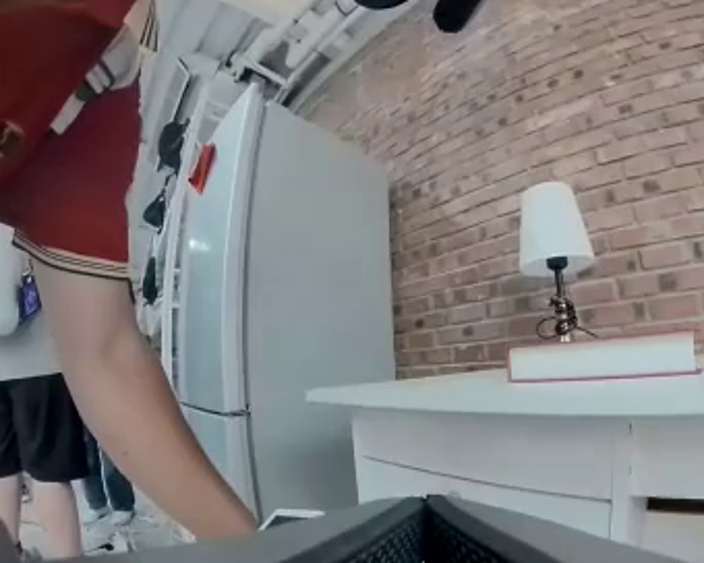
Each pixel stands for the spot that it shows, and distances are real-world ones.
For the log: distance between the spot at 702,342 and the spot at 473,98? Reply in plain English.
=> It's about 103.5 centimeters.
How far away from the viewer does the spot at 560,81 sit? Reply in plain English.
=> The spot at 560,81 sits about 76.2 centimeters away.
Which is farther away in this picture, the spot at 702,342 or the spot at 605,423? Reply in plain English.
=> The spot at 702,342 is the farther one.
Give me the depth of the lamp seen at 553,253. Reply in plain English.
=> I'd estimate 51.6 centimeters.
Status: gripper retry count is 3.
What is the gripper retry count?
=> The gripper retry count is 3.
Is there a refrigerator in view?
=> Yes, there is.
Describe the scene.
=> A person in a dark red short-sleeved shirt reaches down on the left, in front of a tall grey fridge. To the right, a white desk holds a lamp and a thick book against a brick wall. Other people's legs are visible in the background on the left.
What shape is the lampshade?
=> It is a tapered cylinder, narrower at the top.
